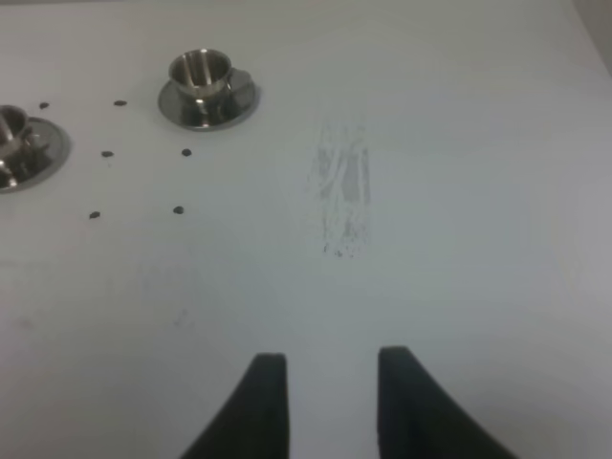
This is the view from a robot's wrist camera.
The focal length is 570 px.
Q: distance between the grey scuff located at x=343, y=207 and pixel x=426, y=104?
15.4 centimeters.
is the camera less than 24 centimeters away from pixel x=121, y=311
True or false?
False.
How far back from the lens is the grey scuff located at x=343, y=207?
46.9 centimeters.
Compute the depth of pixel x=507, y=174 in camera coordinates.
48.6 centimeters.
